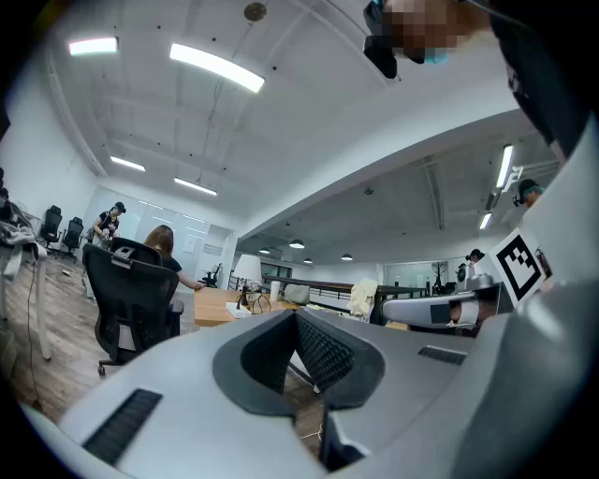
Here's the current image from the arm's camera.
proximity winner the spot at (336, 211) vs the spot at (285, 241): the spot at (336, 211)
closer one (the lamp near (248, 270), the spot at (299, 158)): the lamp near (248, 270)
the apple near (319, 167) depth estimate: not visible
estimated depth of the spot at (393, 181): 8.1 feet
